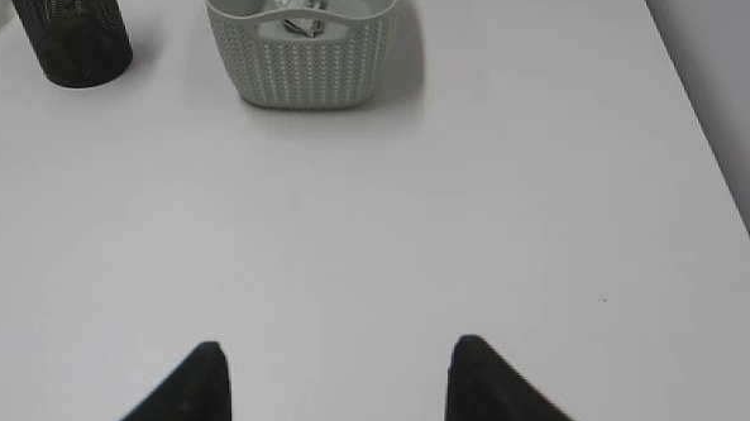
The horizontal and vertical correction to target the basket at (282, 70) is 38 millimetres left and 8 millimetres up.
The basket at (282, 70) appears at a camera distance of 472 millimetres.
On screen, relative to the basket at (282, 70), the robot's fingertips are lower.
